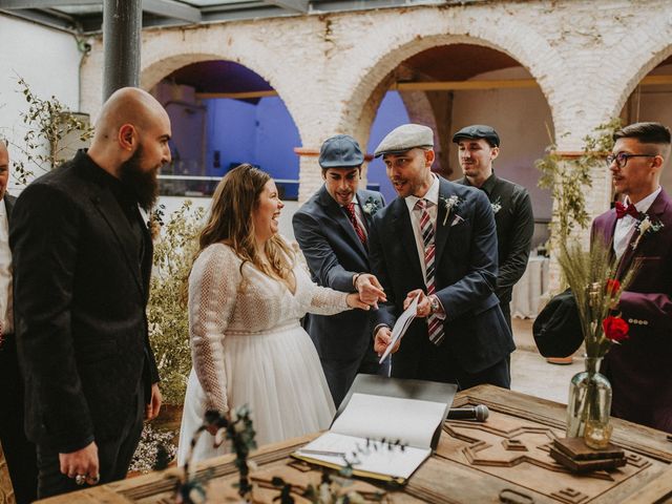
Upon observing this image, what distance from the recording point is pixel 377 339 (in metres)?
2.72

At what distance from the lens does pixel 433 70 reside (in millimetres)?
14125

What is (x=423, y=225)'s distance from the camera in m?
3.02

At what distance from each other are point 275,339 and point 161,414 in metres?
2.12

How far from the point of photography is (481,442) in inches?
84.0

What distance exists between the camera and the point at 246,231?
2.77 metres

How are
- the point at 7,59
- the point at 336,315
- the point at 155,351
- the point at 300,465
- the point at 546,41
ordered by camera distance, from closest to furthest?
the point at 300,465
the point at 336,315
the point at 155,351
the point at 546,41
the point at 7,59

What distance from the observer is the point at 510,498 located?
5.69 feet

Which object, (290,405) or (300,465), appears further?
(290,405)

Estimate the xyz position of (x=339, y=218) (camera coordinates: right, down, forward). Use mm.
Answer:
(19, -171, 3602)

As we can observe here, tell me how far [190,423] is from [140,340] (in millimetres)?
655

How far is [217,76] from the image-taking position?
15.8 metres

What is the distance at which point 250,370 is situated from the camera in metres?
2.70

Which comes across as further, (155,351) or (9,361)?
(155,351)

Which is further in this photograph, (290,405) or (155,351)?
(155,351)

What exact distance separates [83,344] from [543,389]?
5541mm

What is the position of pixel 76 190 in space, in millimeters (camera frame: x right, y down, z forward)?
(-774, -183, 2078)

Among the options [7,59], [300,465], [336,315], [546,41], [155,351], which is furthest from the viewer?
[7,59]

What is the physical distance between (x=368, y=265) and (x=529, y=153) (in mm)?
12070

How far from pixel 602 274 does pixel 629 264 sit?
0.94 m

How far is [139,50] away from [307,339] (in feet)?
8.06

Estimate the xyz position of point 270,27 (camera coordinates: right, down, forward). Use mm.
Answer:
(-1003, -3427, 10672)

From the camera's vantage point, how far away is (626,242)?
2939 mm
